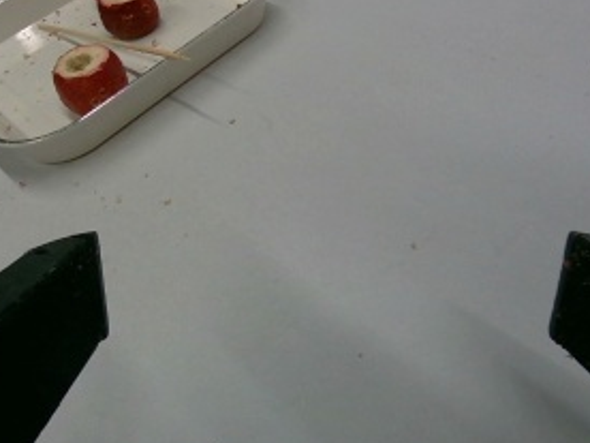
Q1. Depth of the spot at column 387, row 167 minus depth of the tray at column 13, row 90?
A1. About -70 millimeters

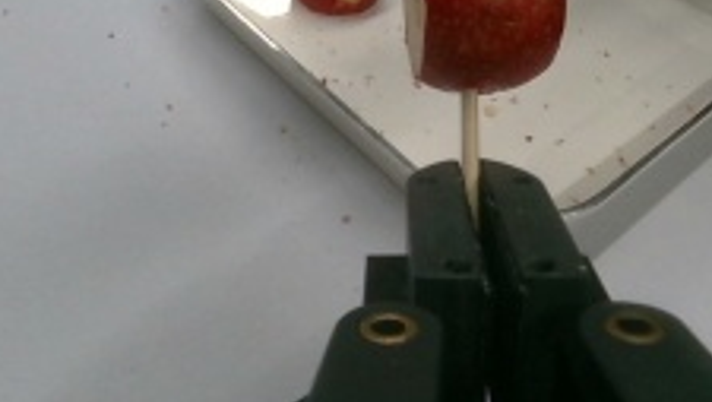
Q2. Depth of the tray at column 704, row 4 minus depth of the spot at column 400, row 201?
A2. About 55 millimeters

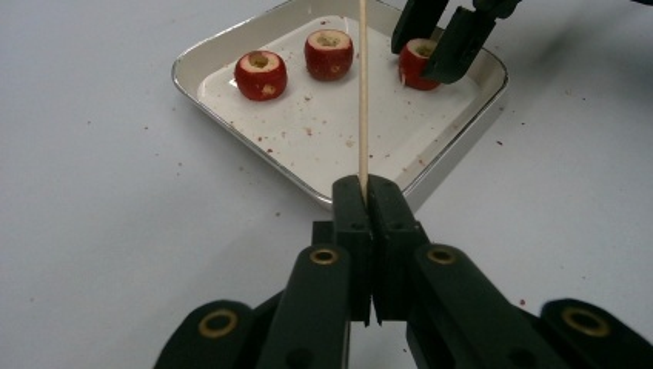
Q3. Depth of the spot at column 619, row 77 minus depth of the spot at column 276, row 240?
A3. About 78 millimeters

